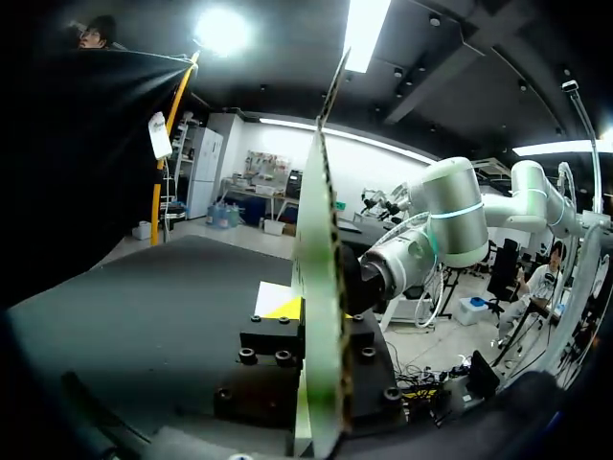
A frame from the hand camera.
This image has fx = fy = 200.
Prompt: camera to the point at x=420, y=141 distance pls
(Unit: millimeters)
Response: 4255 millimeters

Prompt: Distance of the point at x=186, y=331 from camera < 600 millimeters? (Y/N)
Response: Y

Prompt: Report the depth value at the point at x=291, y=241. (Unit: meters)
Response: 3.855 meters

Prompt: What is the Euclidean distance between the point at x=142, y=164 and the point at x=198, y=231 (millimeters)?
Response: 2738 millimeters

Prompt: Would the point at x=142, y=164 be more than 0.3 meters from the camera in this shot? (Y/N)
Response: Y

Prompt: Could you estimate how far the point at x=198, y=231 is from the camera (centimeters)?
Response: 316.7 centimeters

